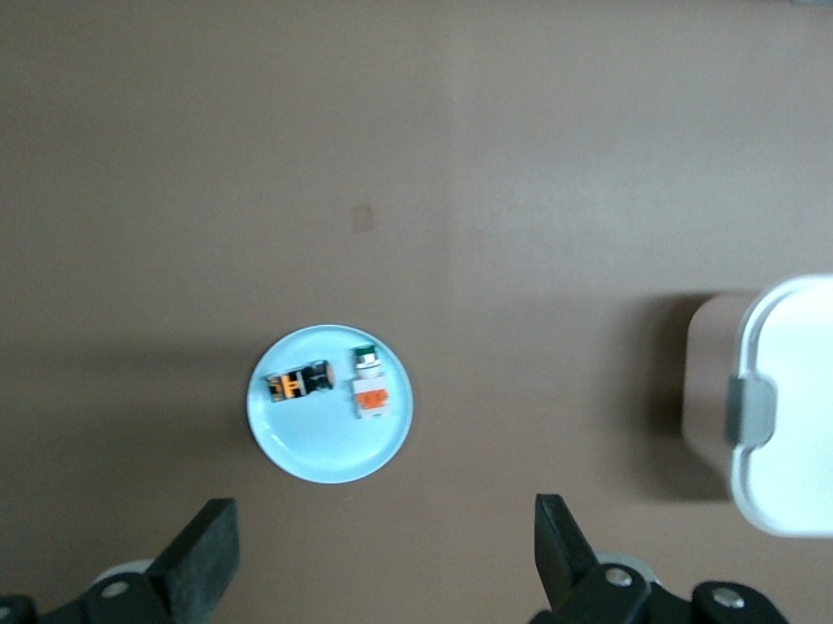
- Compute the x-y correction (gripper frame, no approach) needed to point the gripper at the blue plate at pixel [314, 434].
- left by 114 mm, down by 110 mm
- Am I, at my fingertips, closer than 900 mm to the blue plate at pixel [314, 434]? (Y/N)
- Y
